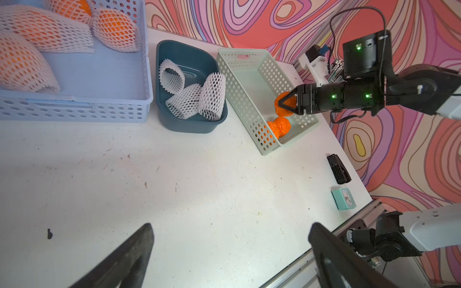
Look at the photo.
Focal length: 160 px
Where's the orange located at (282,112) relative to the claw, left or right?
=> right
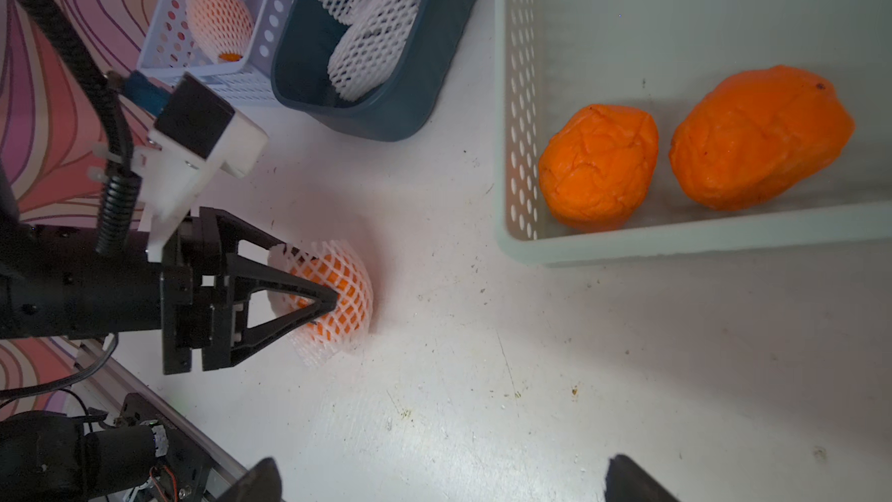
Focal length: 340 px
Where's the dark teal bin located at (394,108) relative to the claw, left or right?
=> left
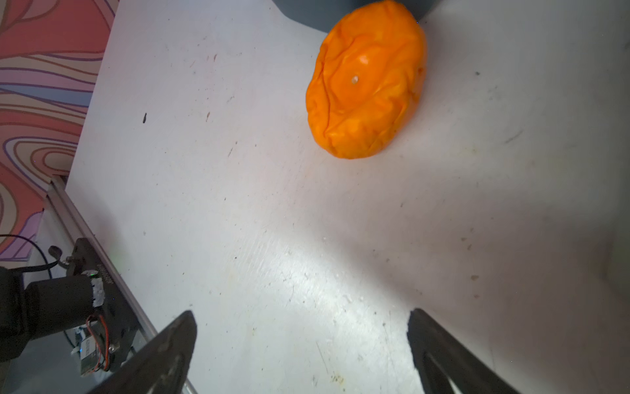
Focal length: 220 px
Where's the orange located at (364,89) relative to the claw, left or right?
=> right
